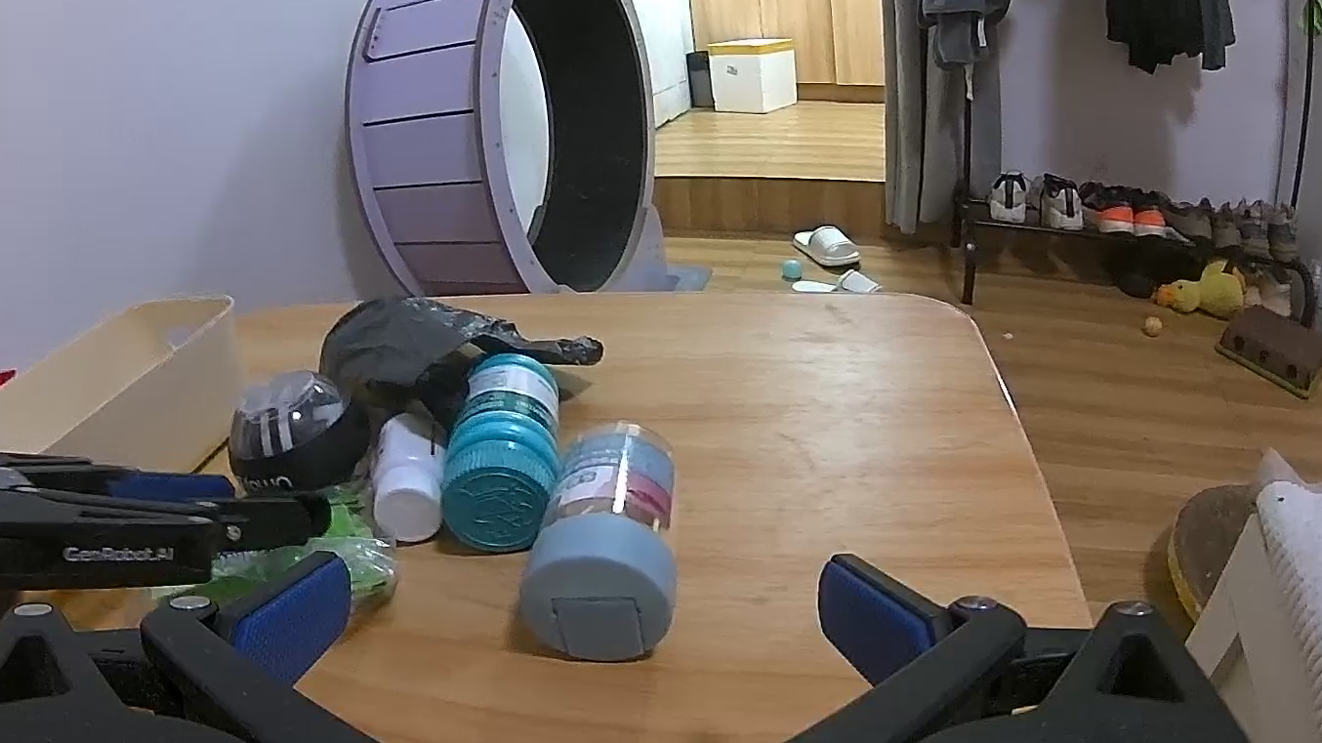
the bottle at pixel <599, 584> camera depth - 0.7 feet
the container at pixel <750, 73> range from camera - 9.4 feet
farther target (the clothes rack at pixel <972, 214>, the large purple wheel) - the clothes rack
